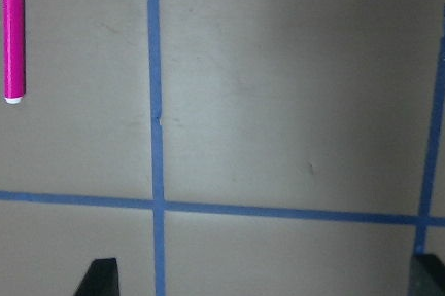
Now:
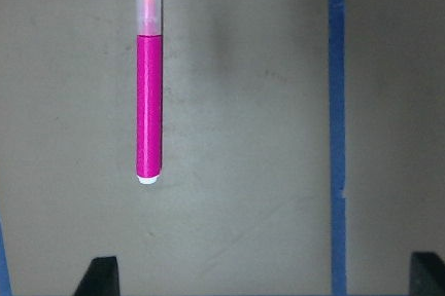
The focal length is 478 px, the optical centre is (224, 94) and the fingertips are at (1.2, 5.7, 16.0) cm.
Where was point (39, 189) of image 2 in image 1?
out of view
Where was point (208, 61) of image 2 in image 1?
[59, 12]
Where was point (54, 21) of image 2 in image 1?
out of view
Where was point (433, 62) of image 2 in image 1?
[225, 24]
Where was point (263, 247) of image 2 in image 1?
[102, 158]
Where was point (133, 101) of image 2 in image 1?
[1, 40]
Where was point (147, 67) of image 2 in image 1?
[10, 14]
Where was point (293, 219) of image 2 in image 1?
[123, 137]
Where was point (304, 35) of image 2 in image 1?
out of view
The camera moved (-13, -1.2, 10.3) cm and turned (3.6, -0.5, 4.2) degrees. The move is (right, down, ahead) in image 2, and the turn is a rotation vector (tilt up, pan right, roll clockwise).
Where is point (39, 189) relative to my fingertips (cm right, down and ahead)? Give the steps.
Match in image 1: out of view, so can't triangulate
Depth by eye ≈ 33.1 cm
Right of the camera = (x − centre x) × depth ÷ focal length = (39 − 224) × 33.1 ÷ 478 = -12.8 cm
Down from the camera = (y − centre y) × depth ÷ focal length = (189 − 94) × 33.1 ÷ 478 = 6.6 cm
Offset = (right, down, depth) − fingertips = (-12.8, 6.6, 33.1) − (1.2, 5.7, 16.0) = (-14.0, 0.9, 17.1) cm
Between the fingers? no
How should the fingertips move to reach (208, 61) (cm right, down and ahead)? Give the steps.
Match in image 1: (59, 12)
Lens distortion: small
With the camera's turn undone = (59, 12) rotated by (-3.6, 0.5, -4.2) degrees = (61, 55)
Disparity in x = 61 − 208 = -147 px
Pixels from centre = 61 − 224 = -163 px
Depth = (focal length × move right − pixels from centre × move ahead) ÷ disparity = (478 × (-13) − (-163) × 10.3) ÷ (-147) = (-6214 − (-1678.9)) ÷ (-147) = -4535.1 ÷ (-147) = 30.9 cm
Right of the camera = (x − centre x) × depth ÷ focal length = (208 − 224) × 30.9 ÷ 478 = -1.0 cm
Down from the camera = (y − centre y) × depth ÷ focal length = (61 − 94) × 30.9 ÷ 478 = -2.1 cm
Offset = (right, down, depth) − fingertips = (-1.0, -2.1, 30.9) − (1.2, 5.7, 16.0) = (-2.2, -7.8, 14.9) cm
Between the fingers? no
